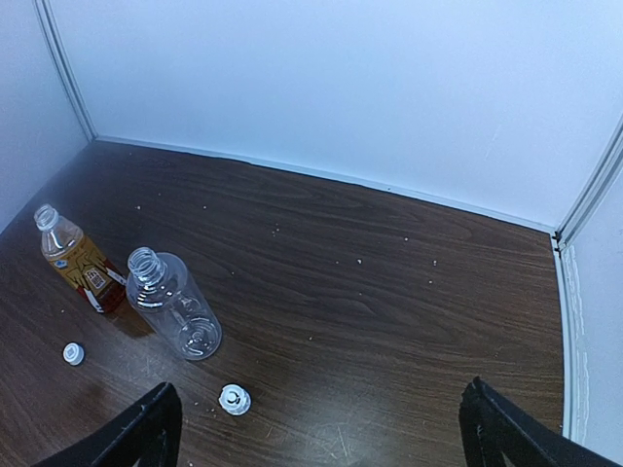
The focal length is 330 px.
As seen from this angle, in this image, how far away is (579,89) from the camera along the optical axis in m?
0.339

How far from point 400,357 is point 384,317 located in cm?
5.8

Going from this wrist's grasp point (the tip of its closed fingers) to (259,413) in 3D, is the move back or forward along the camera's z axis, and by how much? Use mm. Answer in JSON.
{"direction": "forward", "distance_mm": 238}

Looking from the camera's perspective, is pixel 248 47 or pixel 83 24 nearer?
pixel 248 47

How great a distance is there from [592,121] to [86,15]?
0.991m

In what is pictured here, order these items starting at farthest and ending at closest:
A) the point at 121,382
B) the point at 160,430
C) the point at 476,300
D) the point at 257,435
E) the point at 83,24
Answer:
the point at 83,24 → the point at 476,300 → the point at 121,382 → the point at 257,435 → the point at 160,430

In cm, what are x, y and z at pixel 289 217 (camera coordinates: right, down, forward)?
(-4.3, -2.3, 53.2)

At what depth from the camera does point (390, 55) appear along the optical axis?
1.391ft

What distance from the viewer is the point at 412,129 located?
49.8cm

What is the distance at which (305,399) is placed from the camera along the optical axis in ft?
1.125

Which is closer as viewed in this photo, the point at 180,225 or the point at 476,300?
the point at 476,300

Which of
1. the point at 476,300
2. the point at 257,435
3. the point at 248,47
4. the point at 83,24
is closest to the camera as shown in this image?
the point at 257,435

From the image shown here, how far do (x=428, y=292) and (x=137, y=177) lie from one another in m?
0.593

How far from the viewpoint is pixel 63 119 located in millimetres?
679

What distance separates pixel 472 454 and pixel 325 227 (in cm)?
44.6

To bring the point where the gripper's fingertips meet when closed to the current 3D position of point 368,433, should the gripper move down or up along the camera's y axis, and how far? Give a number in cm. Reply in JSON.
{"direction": "down", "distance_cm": 16.7}

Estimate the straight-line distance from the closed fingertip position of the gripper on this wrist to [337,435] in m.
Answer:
0.279

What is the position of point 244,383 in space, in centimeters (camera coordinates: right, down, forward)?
(-8.4, 17.9, 35.4)

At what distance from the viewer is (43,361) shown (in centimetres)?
34.8

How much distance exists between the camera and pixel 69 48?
57.2 centimetres

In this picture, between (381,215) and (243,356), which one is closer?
(243,356)

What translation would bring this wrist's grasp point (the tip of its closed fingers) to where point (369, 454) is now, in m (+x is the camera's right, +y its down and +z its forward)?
(0.056, 0.186, 0.205)

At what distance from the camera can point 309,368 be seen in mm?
368

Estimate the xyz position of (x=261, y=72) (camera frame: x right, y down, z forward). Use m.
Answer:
(-0.093, -0.268, 0.509)

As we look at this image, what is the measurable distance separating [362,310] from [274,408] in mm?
166

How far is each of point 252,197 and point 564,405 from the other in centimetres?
58.1

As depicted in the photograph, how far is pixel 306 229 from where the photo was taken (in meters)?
0.514
